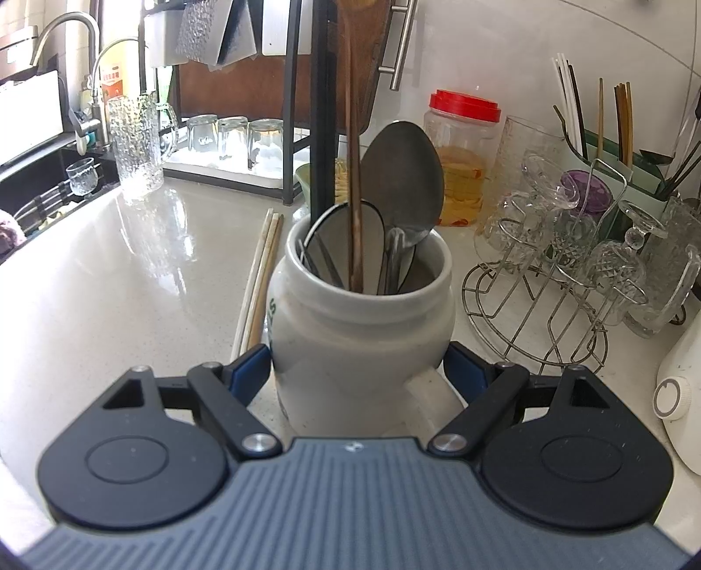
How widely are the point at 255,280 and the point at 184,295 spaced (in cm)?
6.9

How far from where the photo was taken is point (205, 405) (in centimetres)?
6.6

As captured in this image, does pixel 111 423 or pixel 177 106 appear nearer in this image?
pixel 111 423

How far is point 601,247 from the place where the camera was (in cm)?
24.7

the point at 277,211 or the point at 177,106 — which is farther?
the point at 177,106

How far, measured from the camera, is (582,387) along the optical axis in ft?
0.231

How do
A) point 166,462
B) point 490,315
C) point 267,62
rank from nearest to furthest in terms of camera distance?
point 166,462
point 490,315
point 267,62

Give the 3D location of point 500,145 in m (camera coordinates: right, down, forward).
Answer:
(0.184, -0.158, 0.354)

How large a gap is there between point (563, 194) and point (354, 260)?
223mm

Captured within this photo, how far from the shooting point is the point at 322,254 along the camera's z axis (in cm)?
10.7

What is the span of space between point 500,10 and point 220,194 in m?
0.476

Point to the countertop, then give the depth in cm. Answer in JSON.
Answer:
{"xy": [132, 272], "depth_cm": 27.8}

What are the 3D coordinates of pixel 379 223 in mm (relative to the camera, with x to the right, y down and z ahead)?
(9, -16, 108)

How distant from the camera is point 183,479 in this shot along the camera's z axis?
0.042 metres

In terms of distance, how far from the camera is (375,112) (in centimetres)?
44.7

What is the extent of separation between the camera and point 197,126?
45.9 cm

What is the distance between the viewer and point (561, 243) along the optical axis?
261 millimetres

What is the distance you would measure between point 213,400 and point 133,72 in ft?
2.993

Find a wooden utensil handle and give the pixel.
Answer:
(353, 176)
